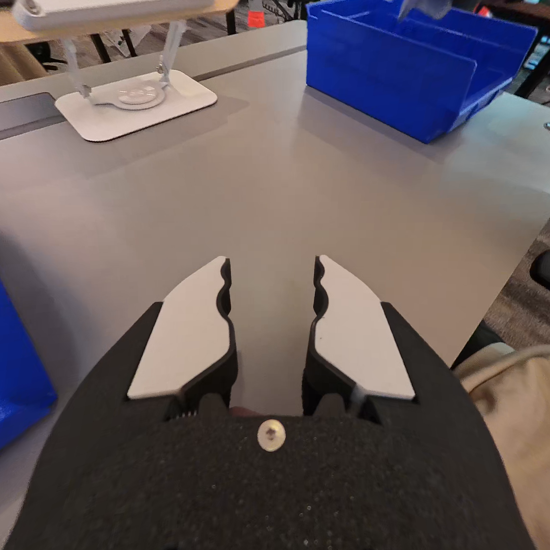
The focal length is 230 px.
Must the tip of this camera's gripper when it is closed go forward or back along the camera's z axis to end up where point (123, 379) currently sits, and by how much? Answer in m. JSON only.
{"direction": "back", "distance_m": 0.080}

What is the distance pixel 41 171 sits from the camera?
29.5 centimetres

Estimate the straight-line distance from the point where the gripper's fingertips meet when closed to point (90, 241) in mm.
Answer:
218

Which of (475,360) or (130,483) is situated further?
(475,360)

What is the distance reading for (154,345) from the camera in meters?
0.074

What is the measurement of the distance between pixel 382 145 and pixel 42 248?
45.3 centimetres

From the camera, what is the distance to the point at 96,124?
348 millimetres

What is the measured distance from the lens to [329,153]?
339mm

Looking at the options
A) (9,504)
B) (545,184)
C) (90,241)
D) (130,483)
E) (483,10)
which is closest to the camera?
(130,483)

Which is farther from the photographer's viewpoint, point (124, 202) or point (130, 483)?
point (124, 202)

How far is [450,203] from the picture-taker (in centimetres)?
29.3

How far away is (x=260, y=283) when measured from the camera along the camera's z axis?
8.85 inches

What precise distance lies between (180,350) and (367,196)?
29.4 centimetres

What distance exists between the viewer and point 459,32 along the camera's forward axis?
39.4 cm

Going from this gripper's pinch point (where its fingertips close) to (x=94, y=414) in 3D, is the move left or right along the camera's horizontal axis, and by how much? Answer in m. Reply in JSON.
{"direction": "left", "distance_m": 0.043}

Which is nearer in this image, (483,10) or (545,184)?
(545,184)

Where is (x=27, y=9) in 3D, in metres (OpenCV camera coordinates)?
(-0.226, -0.242, 0.211)

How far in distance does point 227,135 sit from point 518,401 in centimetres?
50.2

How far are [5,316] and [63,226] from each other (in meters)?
0.116

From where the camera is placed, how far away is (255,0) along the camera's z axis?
1336 millimetres

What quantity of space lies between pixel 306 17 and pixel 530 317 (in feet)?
11.766

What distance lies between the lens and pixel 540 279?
11.90 inches

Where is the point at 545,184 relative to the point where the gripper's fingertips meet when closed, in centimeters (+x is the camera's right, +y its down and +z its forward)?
(37.7, -11.6, 17.7)

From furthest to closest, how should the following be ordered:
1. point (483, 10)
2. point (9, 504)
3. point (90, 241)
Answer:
point (483, 10)
point (90, 241)
point (9, 504)

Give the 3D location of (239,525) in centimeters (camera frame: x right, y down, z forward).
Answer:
(-0.6, 4.1, 3.8)

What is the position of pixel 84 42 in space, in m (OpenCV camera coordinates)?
(-1.971, -2.410, 2.389)

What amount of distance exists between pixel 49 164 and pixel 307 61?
44.7 cm
